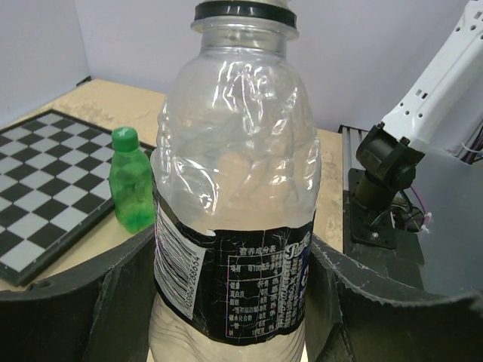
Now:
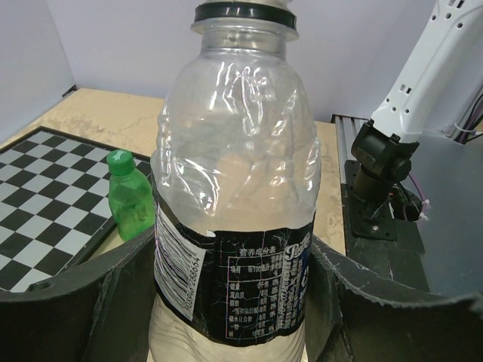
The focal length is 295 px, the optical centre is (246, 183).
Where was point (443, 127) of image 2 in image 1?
[450, 147]
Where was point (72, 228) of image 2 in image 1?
[69, 206]
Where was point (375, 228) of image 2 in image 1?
[375, 234]
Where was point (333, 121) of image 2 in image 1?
[340, 131]
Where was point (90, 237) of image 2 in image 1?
[86, 215]
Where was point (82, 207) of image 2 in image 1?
[82, 187]
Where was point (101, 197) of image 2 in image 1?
[102, 180]
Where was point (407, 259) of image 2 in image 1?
[406, 268]
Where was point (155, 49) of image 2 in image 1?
[171, 46]
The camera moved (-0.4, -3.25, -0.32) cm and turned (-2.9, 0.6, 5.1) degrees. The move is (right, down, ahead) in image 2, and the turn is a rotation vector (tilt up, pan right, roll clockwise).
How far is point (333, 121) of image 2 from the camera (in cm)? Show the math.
Same point in image 1: (340, 131)
Lens distortion: small
Without the rotation = (340, 131) rotated by (2.9, -0.6, -5.1) degrees = (332, 108)
Disparity in y = 108 - 121 = -13 px
Pixels from centre = 108 - 183 = -75 px
Depth = (focal length · move down - pixels from centre · move ahead) / disparity = (295 · (-3.25) - (-75) · (-0.32)) / (-13) = (-958.75 - 24) / (-13) = -982.75 / (-13) = 75.6 cm
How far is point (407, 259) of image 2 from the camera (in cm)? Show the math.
Same point in image 1: (406, 268)
Lens distortion: small
Without the rotation = (406, 268) rotated by (2.9, -0.6, -5.1) degrees = (406, 238)
Disparity in y = 238 - 259 = -21 px
Pixels from centre = 238 - 183 = 55 px
Depth = (focal length · move down - pixels from centre · move ahead) / disparity = (295 · (-3.25) - 55 · (-0.32)) / (-21) = (-958.75 - (-17.6)) / (-21) = -941.15 / (-21) = 44.8 cm
